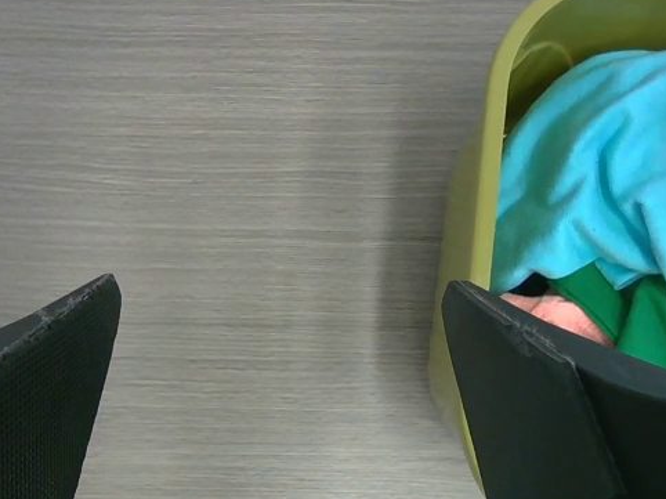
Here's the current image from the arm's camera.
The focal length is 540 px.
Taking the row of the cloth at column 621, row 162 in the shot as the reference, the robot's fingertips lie below it.
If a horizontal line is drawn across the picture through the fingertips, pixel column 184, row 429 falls below it.
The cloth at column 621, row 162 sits 0.209 m from the gripper's fingertips.
